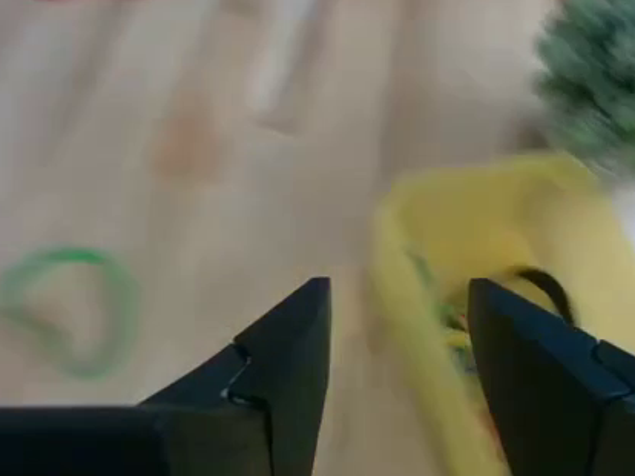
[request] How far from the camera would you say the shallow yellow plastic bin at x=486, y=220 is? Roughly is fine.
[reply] 31cm
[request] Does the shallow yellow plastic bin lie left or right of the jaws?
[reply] Right
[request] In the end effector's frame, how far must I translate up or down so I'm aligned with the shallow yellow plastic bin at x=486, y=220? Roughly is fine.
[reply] Down 5cm
